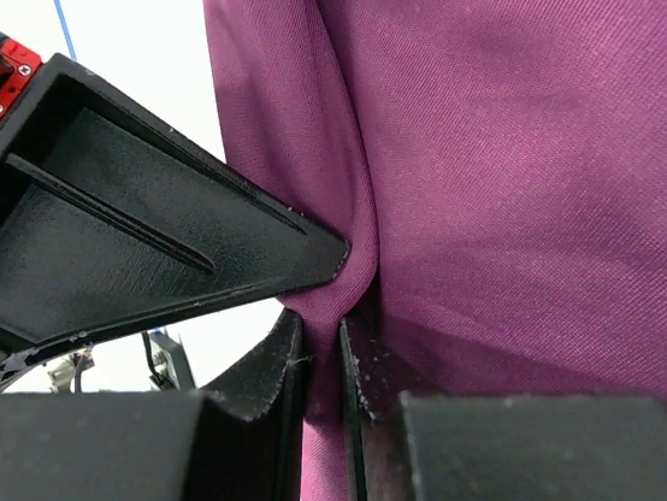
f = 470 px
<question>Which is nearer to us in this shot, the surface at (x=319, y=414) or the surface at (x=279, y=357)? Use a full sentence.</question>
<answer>Between the surface at (x=319, y=414) and the surface at (x=279, y=357), the one closer to the camera is the surface at (x=279, y=357).</answer>
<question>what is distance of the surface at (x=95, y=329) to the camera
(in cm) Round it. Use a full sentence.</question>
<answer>The depth of the surface at (x=95, y=329) is 10 cm.</answer>
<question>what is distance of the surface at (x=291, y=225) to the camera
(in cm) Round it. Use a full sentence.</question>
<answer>Along the camera's viewing axis, the surface at (x=291, y=225) is 12 cm out.</answer>
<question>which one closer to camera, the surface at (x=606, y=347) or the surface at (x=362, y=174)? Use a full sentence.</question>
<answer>Checking the surface at (x=606, y=347) against the surface at (x=362, y=174), the one with less depth is the surface at (x=606, y=347).</answer>
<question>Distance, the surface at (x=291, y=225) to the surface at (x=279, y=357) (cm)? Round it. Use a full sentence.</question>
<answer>The distance from the surface at (x=291, y=225) to the surface at (x=279, y=357) is 4 cm.</answer>
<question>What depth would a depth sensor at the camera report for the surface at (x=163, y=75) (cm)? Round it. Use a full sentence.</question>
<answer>In camera coordinates, the surface at (x=163, y=75) has a depth of 21 cm.</answer>
